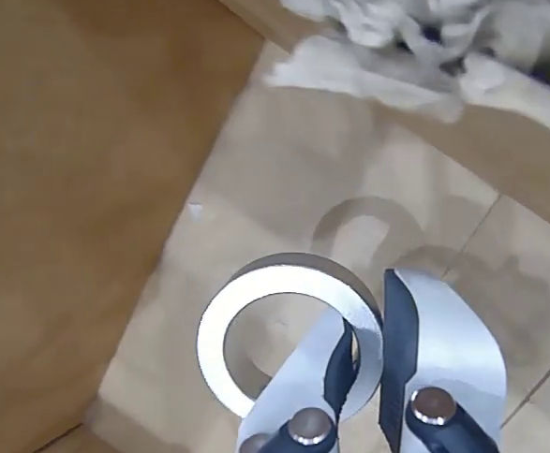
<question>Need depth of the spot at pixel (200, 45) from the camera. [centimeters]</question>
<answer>18 centimeters</answer>
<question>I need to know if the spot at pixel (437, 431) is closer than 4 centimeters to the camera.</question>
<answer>No</answer>
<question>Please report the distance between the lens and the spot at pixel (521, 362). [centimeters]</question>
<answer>17 centimeters</answer>
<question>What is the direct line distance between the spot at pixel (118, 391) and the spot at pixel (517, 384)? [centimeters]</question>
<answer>20 centimeters</answer>
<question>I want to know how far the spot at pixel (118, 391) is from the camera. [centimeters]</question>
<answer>25 centimeters</answer>
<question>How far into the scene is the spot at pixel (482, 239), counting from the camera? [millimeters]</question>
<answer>174 millimeters</answer>
